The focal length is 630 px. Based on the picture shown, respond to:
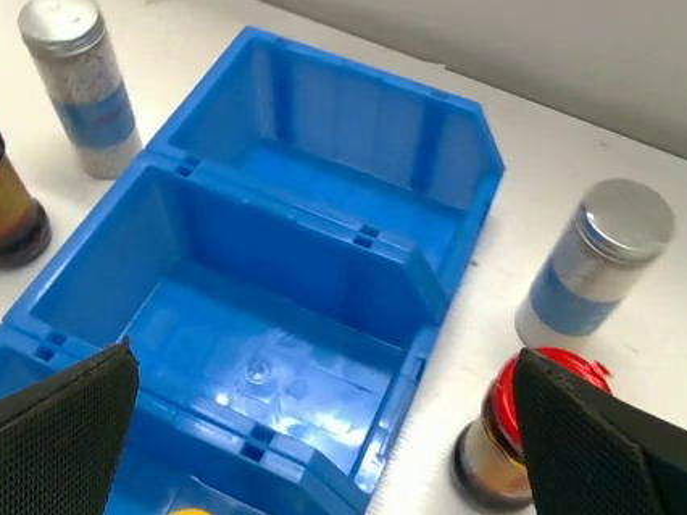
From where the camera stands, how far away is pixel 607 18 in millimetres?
582

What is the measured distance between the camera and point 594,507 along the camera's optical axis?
98 millimetres

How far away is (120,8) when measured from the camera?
0.706 m

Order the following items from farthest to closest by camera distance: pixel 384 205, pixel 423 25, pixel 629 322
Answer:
1. pixel 423 25
2. pixel 384 205
3. pixel 629 322

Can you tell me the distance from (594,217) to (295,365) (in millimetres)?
236

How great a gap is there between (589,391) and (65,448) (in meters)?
0.095

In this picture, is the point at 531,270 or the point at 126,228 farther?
the point at 531,270

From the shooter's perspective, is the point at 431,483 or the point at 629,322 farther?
the point at 629,322

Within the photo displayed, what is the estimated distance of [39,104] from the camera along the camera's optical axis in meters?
0.622

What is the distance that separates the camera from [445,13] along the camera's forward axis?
0.657 meters

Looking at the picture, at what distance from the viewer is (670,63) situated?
1.921ft

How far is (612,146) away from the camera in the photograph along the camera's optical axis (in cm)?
62.7

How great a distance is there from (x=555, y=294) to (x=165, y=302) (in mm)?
297

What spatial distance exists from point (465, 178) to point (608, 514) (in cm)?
46.2

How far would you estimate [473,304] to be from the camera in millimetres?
519

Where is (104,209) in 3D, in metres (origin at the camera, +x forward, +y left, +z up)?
(0.417, 0.157, 0.031)

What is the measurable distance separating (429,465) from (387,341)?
0.323 feet

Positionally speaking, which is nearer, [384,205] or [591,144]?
[384,205]

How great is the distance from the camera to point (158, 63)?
660 millimetres

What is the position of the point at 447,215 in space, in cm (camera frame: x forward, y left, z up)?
(56.3, -9.2, 3.7)

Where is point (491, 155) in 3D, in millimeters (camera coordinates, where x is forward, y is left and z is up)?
(506, -117, 80)

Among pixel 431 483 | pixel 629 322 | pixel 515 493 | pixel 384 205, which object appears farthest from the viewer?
pixel 384 205
